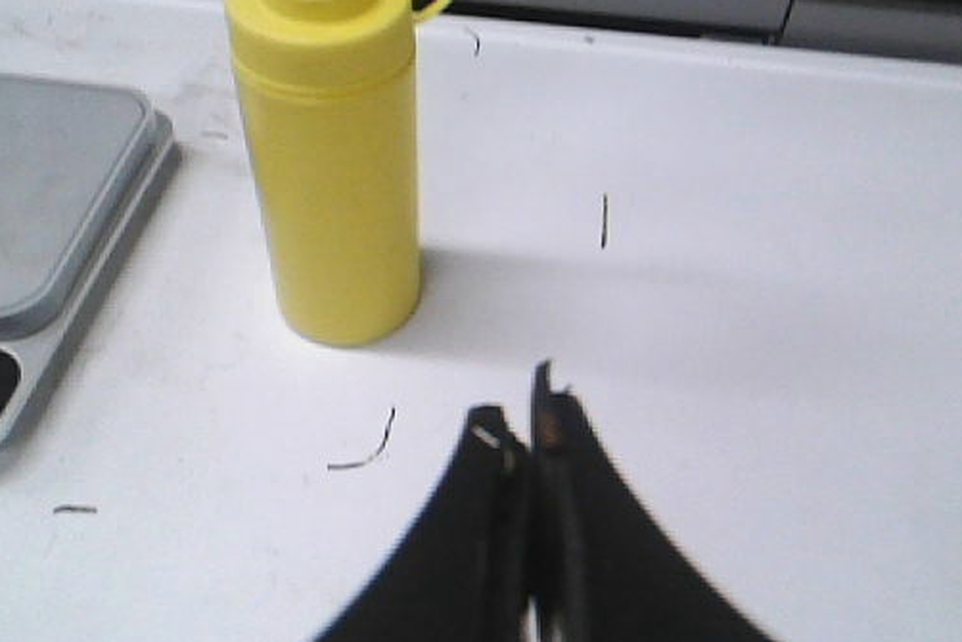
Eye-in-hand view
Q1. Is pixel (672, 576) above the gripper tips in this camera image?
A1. Nope.

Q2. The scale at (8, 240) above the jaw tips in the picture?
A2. Yep.

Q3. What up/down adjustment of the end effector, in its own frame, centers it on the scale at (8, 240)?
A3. 8 centimetres down.

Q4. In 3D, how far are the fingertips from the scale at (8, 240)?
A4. 35 centimetres.

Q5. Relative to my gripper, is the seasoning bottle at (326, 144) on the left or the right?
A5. Left.

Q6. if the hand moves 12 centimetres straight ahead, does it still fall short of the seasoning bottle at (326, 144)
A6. Yep.

